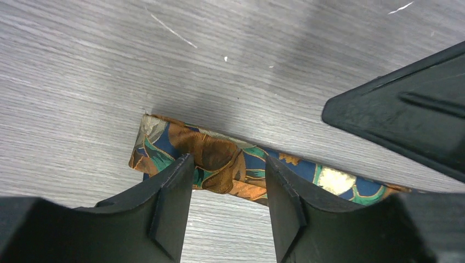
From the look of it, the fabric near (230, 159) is 15 cm from the camera.
